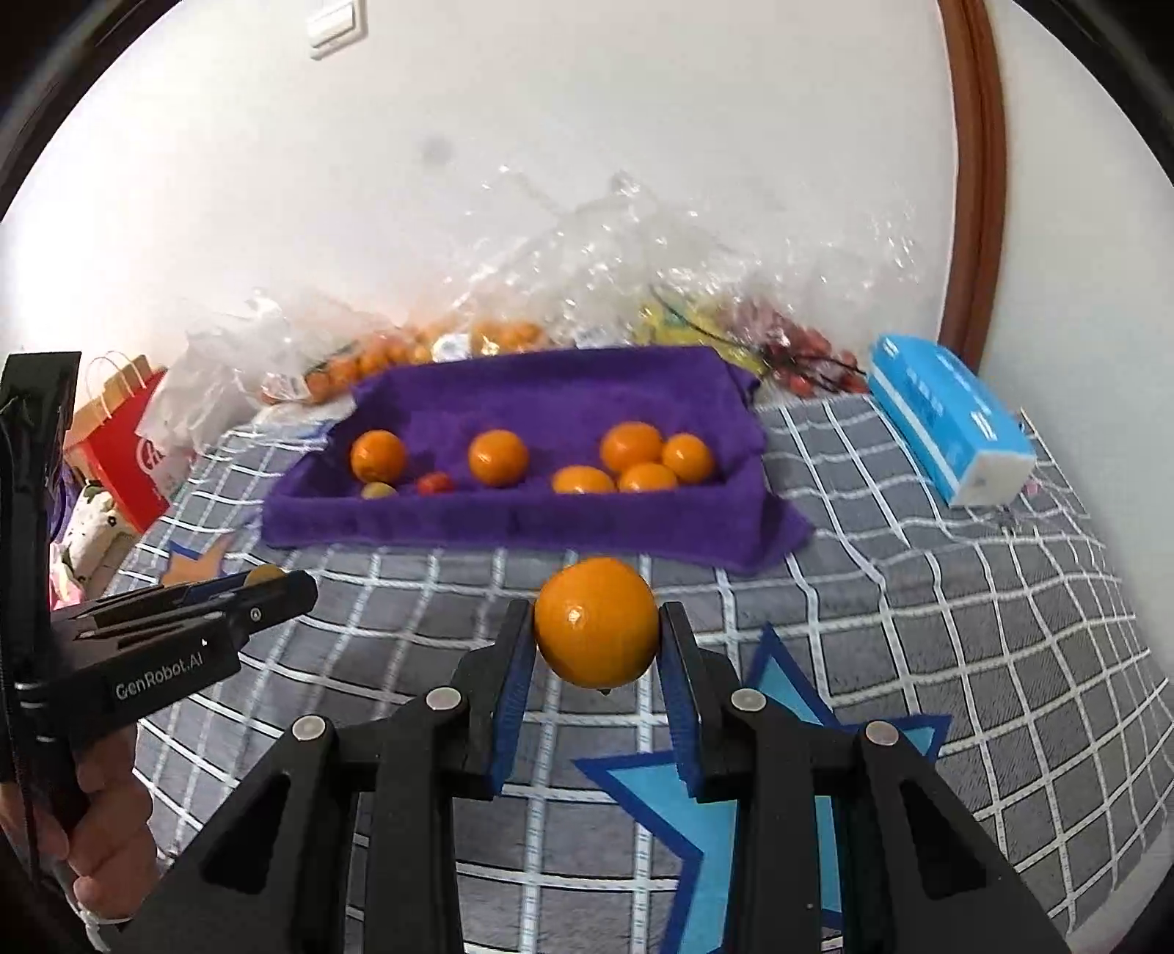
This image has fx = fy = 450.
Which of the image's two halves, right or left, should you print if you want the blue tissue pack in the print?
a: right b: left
a

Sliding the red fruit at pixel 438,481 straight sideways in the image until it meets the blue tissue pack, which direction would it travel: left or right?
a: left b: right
b

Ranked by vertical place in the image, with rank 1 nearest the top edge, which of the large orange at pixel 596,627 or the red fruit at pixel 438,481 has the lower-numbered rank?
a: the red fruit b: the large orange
a

